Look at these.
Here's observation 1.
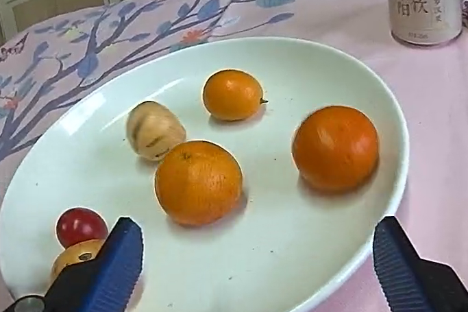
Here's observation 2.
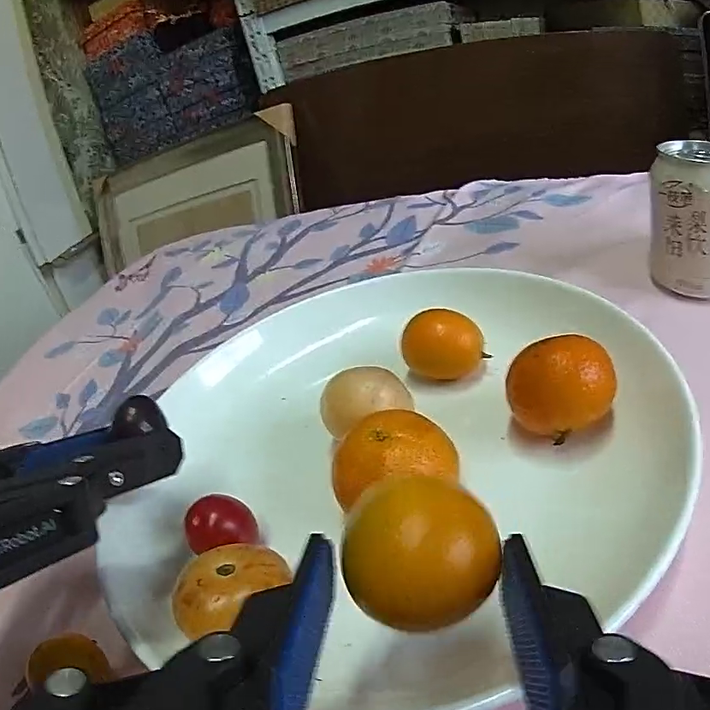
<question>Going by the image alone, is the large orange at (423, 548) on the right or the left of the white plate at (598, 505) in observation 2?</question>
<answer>Left.</answer>
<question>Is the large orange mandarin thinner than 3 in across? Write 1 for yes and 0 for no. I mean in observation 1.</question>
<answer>1</answer>
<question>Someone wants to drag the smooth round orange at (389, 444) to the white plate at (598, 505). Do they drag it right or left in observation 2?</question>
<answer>Right.</answer>
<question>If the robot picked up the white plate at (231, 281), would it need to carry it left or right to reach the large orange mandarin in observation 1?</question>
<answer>Right.</answer>
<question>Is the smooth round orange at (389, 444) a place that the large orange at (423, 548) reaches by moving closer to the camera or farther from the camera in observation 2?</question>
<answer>Farther.</answer>
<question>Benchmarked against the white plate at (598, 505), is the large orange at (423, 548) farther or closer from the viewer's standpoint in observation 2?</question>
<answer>Closer.</answer>
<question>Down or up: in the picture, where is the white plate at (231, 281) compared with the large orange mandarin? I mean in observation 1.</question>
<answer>Down.</answer>
